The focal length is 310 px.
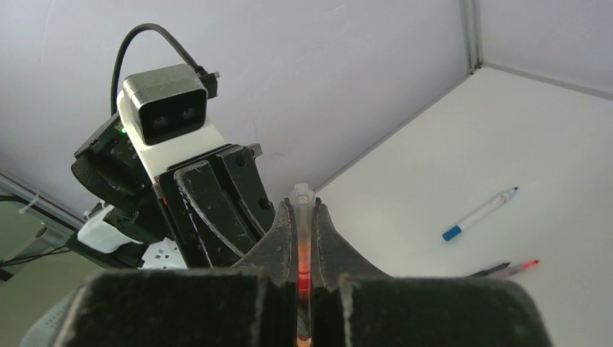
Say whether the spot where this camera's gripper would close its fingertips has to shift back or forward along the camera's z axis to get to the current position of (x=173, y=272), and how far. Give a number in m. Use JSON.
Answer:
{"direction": "back", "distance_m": 0.115}

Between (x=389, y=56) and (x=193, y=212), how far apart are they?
0.70 m

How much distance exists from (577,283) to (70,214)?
2.896 ft

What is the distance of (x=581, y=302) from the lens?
0.43 metres

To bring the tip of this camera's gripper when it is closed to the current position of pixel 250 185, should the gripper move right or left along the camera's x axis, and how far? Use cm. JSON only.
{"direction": "left", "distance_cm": 3.8}

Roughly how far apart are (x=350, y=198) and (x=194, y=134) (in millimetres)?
557

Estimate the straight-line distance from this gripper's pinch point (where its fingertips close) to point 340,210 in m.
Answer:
0.59

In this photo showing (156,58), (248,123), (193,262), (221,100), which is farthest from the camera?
(248,123)

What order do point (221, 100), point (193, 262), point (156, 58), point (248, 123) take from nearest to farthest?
point (193, 262) < point (156, 58) < point (221, 100) < point (248, 123)

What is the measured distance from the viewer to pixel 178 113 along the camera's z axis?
19.1cm

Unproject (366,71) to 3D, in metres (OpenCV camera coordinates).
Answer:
(0.139, -0.248, 0.759)

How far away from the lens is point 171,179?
19.5cm

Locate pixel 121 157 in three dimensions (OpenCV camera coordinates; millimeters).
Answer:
(-148, -12, 244)

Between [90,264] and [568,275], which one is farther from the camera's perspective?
[90,264]

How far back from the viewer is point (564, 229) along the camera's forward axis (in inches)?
19.70

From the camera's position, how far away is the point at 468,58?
87.3 centimetres

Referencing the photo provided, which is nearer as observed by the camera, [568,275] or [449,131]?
[568,275]

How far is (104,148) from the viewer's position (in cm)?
23.8

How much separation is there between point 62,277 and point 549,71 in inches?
46.10

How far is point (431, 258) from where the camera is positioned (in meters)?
0.56

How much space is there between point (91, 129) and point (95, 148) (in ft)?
1.33

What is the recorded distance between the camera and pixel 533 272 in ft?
1.57

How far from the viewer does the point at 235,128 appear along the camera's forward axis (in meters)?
0.69

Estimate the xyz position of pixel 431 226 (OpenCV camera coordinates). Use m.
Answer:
(0.238, 0.103, 0.603)

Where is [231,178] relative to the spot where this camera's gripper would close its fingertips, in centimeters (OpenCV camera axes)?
(-4.9, -1.4, 5.4)

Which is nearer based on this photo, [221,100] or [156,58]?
[156,58]

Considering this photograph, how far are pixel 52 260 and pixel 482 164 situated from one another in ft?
2.94
